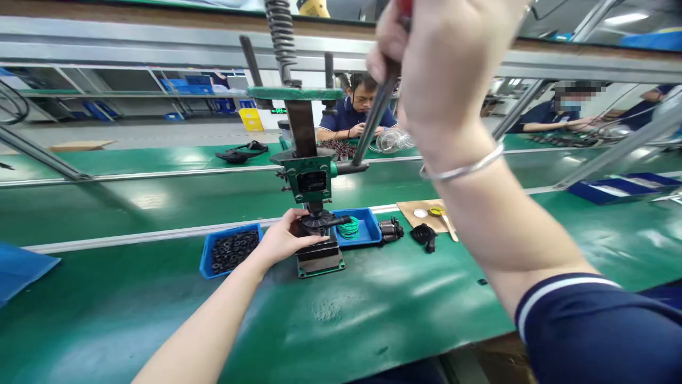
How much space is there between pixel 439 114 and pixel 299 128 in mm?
119

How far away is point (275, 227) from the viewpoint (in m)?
0.285

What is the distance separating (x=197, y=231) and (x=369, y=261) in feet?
1.644

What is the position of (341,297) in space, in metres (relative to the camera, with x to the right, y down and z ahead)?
(-0.005, 0.286, 0.354)

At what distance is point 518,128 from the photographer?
6.062 feet

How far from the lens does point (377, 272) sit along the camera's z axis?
39.9cm

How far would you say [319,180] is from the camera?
0.221 meters

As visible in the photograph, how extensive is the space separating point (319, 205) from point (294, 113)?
0.167 meters

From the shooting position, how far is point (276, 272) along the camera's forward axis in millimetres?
400

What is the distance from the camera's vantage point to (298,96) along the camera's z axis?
0.446 ft

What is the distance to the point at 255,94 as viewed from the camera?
0.134 metres

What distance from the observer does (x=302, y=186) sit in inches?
8.67

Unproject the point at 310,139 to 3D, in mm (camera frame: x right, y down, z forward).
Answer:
(-35, -78, 175)

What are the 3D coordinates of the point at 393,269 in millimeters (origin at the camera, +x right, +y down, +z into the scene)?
(119, 237, 405)

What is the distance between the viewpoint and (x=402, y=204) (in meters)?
0.602
